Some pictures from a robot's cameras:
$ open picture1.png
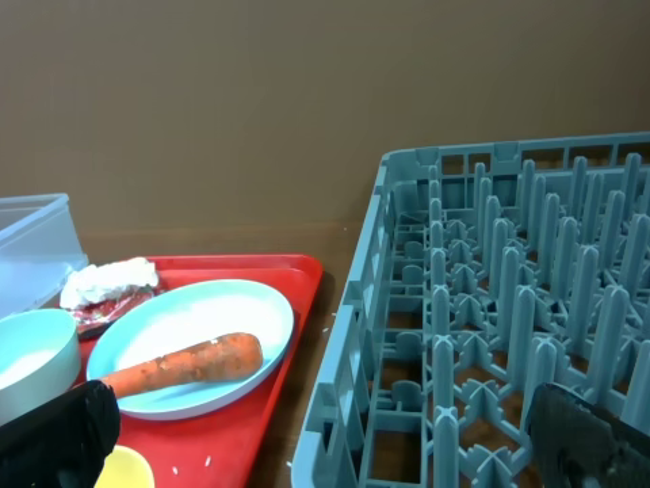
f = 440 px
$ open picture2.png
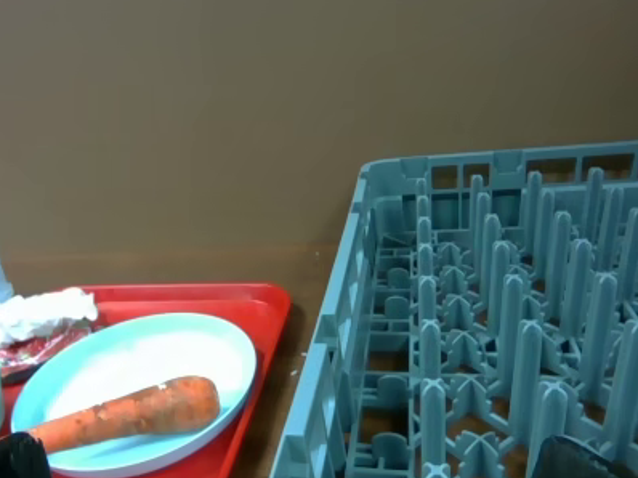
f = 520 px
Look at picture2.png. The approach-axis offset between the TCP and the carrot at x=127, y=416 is 0.194 m.
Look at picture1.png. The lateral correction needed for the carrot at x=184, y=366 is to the left.
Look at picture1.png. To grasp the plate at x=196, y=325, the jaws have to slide left.
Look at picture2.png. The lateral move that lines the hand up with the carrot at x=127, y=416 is 0.105 m to the left.
